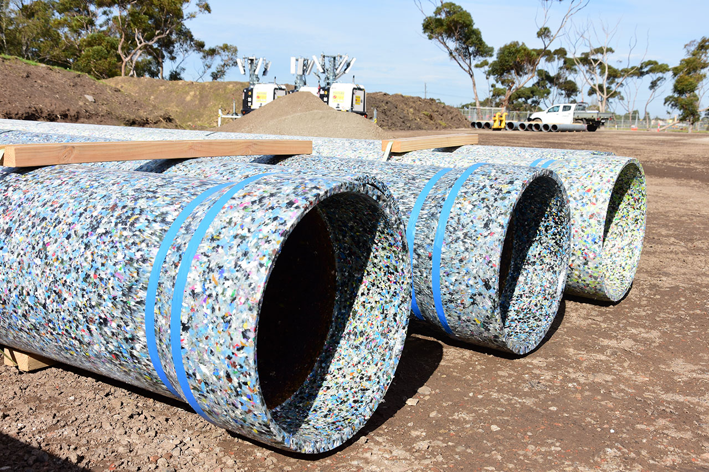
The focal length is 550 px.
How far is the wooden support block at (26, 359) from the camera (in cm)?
332.0
